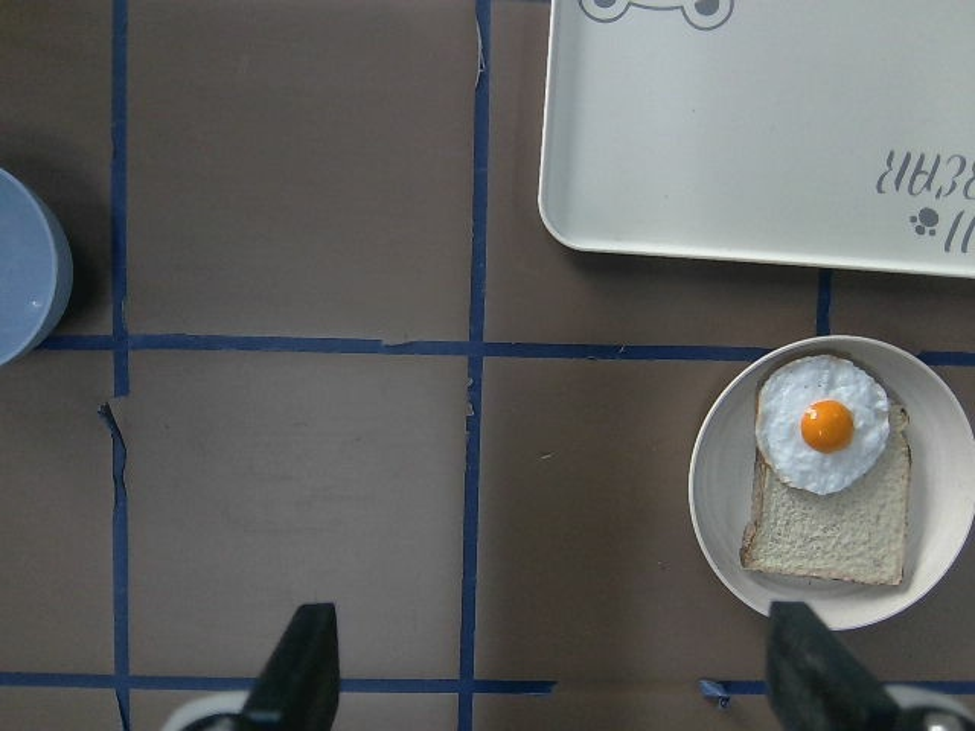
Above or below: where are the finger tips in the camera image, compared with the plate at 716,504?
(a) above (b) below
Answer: b
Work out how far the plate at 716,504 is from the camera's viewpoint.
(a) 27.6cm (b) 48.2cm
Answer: b
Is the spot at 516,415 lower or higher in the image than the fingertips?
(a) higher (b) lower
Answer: a
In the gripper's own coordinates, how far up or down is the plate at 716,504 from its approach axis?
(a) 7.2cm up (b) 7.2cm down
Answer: b
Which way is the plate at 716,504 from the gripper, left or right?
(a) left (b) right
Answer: b
